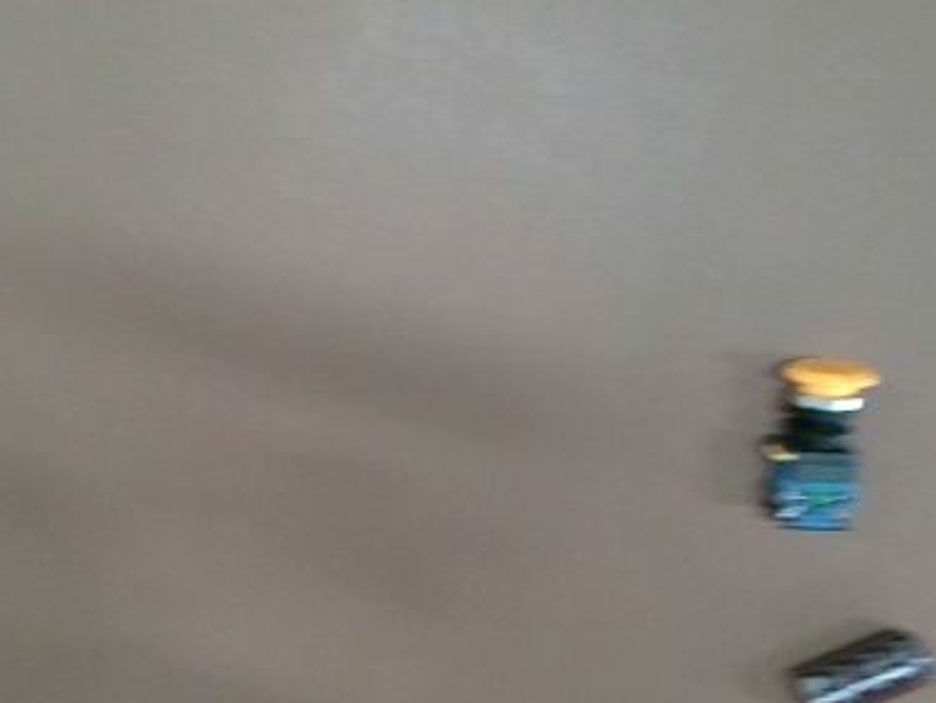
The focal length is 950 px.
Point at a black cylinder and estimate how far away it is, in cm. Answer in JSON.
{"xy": [865, 674], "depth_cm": 48.5}
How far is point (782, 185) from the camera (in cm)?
44.7
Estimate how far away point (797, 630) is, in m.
0.504
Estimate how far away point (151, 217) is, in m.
0.467
